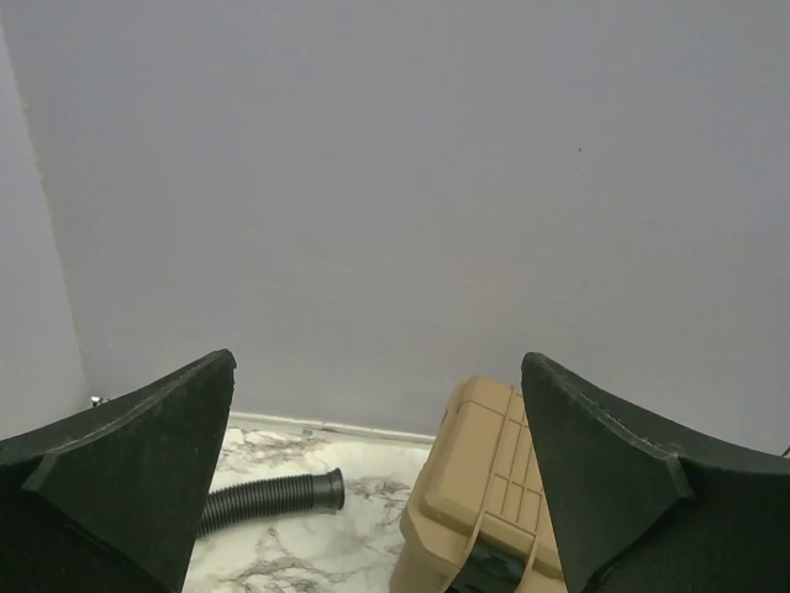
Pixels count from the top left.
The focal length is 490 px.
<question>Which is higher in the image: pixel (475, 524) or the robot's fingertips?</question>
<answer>the robot's fingertips</answer>
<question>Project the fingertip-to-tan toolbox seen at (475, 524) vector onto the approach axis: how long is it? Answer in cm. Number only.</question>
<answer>5.1</answer>
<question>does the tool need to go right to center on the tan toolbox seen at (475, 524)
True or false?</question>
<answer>true</answer>
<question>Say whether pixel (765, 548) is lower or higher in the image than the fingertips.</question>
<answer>lower</answer>
